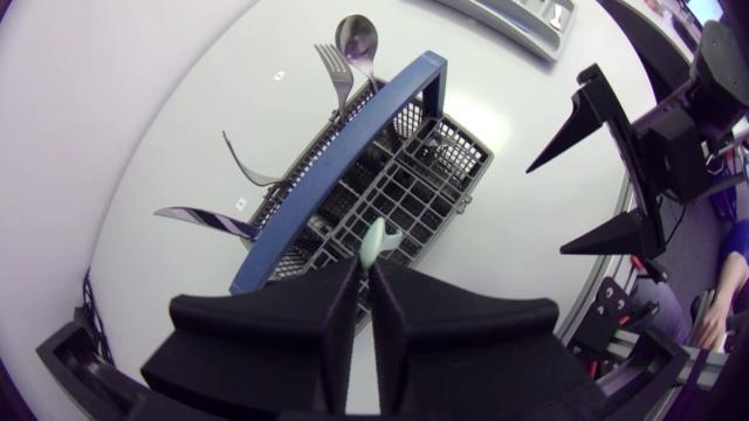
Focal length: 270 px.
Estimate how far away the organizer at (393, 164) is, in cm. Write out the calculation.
Real span ≈ 14.8 cm
Edge pixels: (307, 147), (423, 253)
Span in the image = √((423 − 307)² + (253 − 147)²) = 157 px
Depth = focal length × real span / span in the image = 270 × 14.8 / 157 = 25.5 cm
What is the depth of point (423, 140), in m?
0.234
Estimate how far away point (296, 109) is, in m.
0.406
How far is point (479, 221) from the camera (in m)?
0.326
